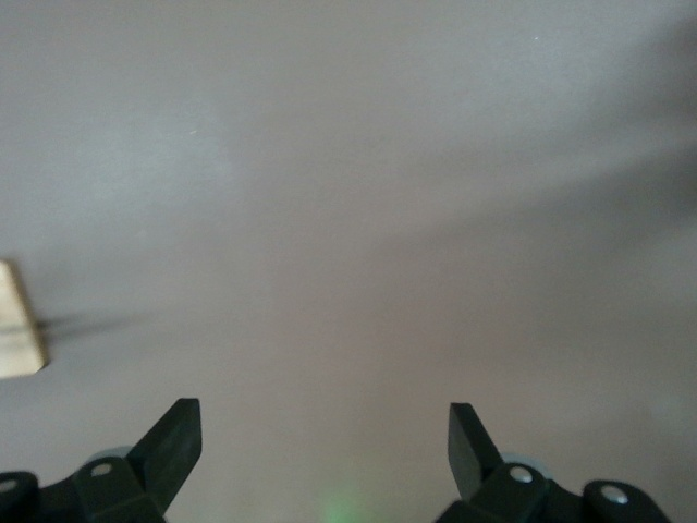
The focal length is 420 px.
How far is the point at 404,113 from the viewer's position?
0.521m

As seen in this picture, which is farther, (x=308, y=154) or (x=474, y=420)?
(x=308, y=154)

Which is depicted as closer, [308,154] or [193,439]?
[193,439]

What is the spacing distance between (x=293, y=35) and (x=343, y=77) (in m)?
0.075

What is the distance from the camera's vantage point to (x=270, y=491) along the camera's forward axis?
2.145 feet

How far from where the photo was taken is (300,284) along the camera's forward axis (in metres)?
0.571

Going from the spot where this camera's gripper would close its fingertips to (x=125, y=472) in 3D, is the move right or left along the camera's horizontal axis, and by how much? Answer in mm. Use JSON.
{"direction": "left", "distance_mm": 50}

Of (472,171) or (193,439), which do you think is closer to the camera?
(193,439)

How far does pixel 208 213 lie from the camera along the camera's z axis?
0.540 meters

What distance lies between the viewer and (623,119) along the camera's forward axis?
53.5cm

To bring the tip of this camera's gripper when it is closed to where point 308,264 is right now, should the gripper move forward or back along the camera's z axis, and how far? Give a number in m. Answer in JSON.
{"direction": "forward", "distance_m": 0.400}

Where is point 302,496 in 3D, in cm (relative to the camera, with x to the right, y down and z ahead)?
(-7.8, 36.1, 65.8)

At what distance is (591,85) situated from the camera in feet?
1.714

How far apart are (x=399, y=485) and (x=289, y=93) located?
0.595 meters

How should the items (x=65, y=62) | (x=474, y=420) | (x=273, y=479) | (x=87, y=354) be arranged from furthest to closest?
(x=273, y=479)
(x=87, y=354)
(x=65, y=62)
(x=474, y=420)

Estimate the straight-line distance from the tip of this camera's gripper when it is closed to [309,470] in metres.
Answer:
0.547

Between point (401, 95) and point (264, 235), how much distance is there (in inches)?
9.70

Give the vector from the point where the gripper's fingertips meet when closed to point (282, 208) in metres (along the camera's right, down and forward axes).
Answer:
(-0.079, -0.136, 0.379)

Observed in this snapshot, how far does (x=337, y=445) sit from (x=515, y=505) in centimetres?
58.6

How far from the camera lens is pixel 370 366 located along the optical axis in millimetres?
606

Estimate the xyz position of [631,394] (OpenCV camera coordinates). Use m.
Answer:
(0.426, 0.197, 0.639)

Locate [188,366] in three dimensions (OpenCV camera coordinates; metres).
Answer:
(-0.230, 0.142, 0.594)

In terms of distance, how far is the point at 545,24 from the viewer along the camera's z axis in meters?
0.502

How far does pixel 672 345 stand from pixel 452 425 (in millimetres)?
651

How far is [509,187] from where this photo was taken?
55.0 centimetres

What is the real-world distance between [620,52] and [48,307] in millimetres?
806

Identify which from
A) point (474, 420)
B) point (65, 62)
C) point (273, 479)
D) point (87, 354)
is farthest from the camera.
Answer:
point (273, 479)
